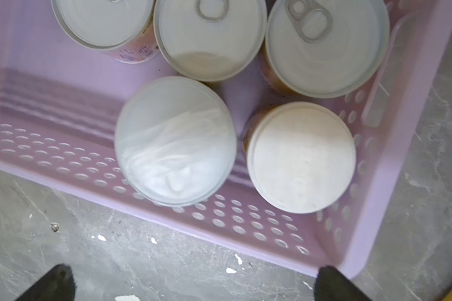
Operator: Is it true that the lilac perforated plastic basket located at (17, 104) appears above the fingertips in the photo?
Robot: Yes.
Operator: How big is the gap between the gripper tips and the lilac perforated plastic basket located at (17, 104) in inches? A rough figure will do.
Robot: 10 inches.
